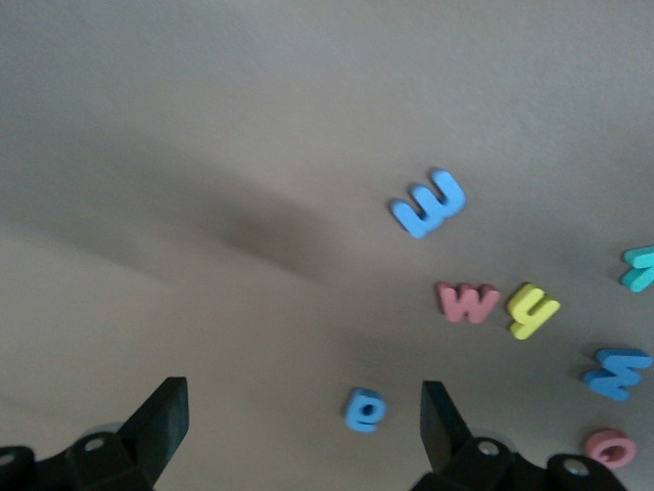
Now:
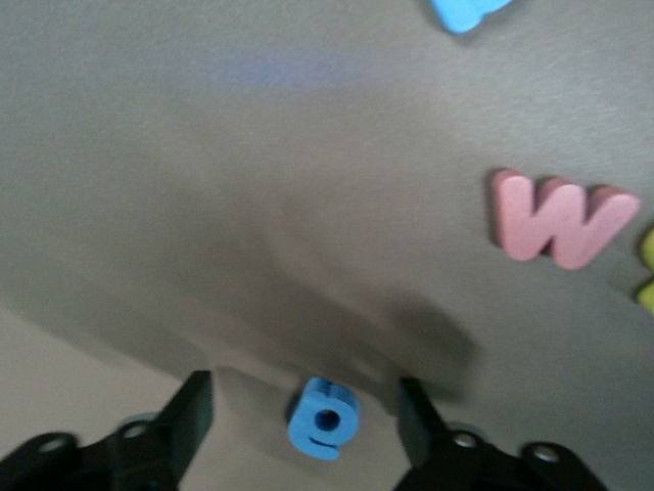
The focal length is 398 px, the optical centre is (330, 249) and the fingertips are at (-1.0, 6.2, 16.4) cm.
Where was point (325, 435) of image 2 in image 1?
[366, 417]
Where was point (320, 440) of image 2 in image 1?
[362, 421]
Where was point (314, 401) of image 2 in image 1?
[360, 400]
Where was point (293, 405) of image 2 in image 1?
[346, 404]
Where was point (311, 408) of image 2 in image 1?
[358, 404]
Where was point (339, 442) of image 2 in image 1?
[375, 420]
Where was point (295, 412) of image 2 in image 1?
[349, 406]
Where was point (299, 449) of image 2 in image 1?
[351, 427]
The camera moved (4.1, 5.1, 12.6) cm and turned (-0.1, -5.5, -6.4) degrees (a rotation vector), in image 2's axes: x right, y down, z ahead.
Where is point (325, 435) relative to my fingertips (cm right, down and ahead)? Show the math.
Match in image 1: (366, 417)
Lens distortion: small
With the camera's turn undone = (366, 417) rotated by (0.1, 5.5, 6.4) degrees = (386, 423)
Parallax in x = 386 − 325 = 61 px
Pixels from centre = 386 − 330 = 56 px
Depth = (focal length × move right − pixels from centre × move ahead) ÷ parallax = (398 × 4.1 − 56 × 12.6) ÷ 61 = (1631.8 − 705.6) ÷ 61 = 926.2 ÷ 61 = 15.2 cm
Right of the camera = (x − centre x) × depth ÷ focal length = (325 − 330) × 15.2 ÷ 398 = -0.2 cm
Down from the camera = (y − centre y) × depth ÷ focal length = (435 − 249) × 15.2 ÷ 398 = 7.1 cm
From the fingertips = (right, down, depth) − fingertips = (-0.2, 7.1, 15.2) − (-1.0, 6.2, 16.4) = (0.8, 0.9, -1.2) cm
Would the fingertips close on that exact spot? yes
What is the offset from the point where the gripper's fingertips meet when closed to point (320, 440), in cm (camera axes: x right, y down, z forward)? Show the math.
Match in image 1: (362, 421)
Lens distortion: small
With the camera's turn undone = (362, 421) rotated by (0.1, 5.5, 6.4) degrees = (381, 427)
Parallax in x = 381 − 320 = 61 px
Pixels from centre = 381 − 330 = 51 px
Depth = (focal length × move right − pixels from centre × move ahead) ÷ parallax = (398 × 4.1 − 51 × 12.6) ÷ 61 = (1631.8 − 642.6) ÷ 61 = 989.2 ÷ 61 = 16.2 cm
Right of the camera = (x − centre x) × depth ÷ focal length = (320 − 330) × 16.2 ÷ 398 = -0.4 cm
Down from the camera = (y − centre y) × depth ÷ focal length = (440 − 249) × 16.2 ÷ 398 = 7.8 cm
From the fingertips = (right, down, depth) − fingertips = (-0.4, 7.8, 16.2) − (-1.0, 6.2, 16.4) = (0.6, 1.6, -0.2) cm
Would the fingertips close on that exact spot? maybe
